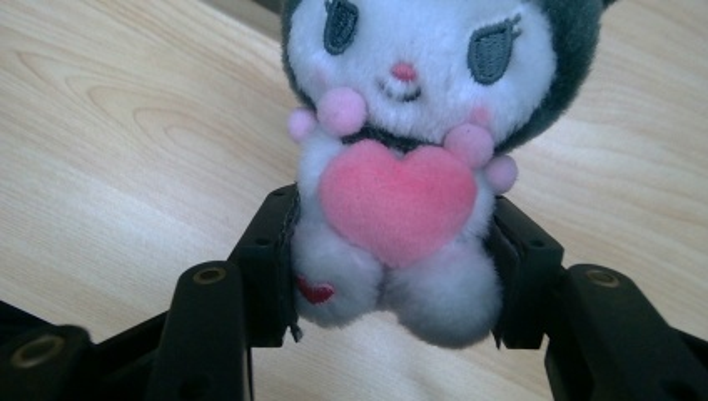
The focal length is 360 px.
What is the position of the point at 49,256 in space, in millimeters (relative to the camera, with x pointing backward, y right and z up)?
(-220, -186, -34)

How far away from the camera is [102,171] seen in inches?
8.65

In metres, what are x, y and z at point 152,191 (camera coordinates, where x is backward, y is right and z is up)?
(-0.221, -0.122, 0.005)

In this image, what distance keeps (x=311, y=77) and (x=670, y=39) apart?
0.273 m

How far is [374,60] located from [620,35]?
9.67 inches

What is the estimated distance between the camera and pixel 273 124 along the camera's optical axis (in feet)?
0.726

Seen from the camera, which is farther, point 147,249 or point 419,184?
point 147,249

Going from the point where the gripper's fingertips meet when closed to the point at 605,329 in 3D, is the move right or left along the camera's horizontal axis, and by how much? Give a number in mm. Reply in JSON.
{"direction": "right", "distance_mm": 29}

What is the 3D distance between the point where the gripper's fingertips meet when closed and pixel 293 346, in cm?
14.9

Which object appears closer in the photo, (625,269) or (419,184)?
(419,184)

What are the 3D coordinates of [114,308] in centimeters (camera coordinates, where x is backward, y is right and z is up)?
(-22.2, -14.7, -6.7)

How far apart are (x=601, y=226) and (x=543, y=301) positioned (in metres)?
0.197

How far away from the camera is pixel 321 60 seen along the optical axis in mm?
64

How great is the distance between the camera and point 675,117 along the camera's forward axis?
229 millimetres

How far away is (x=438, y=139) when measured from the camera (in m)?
0.064

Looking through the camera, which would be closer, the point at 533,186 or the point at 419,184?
the point at 419,184

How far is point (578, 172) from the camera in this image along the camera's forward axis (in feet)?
0.748

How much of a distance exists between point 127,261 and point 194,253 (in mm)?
41

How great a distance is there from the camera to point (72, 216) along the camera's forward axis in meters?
0.220

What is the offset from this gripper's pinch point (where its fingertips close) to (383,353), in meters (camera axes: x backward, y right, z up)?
(-0.115, 0.010, -0.090)

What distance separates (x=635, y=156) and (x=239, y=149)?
24.9 centimetres

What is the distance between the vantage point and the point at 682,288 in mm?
233

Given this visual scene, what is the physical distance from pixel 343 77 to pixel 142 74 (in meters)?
0.206

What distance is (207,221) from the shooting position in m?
0.222

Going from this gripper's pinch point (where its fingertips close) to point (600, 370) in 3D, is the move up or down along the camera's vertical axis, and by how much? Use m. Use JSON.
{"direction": "down", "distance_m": 0.018}
